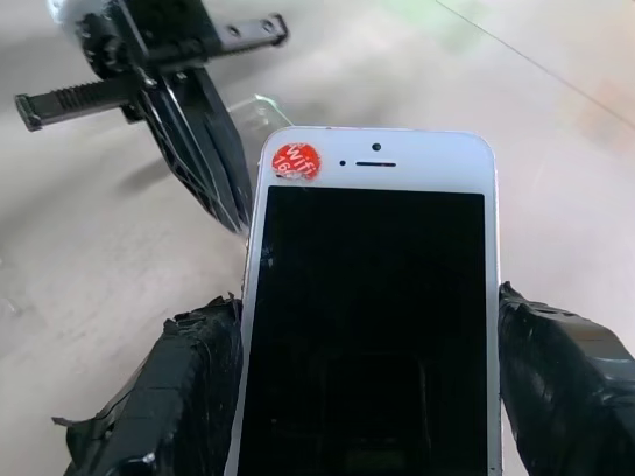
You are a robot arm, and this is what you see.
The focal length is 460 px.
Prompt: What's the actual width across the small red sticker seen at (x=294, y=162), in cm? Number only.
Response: 1.1

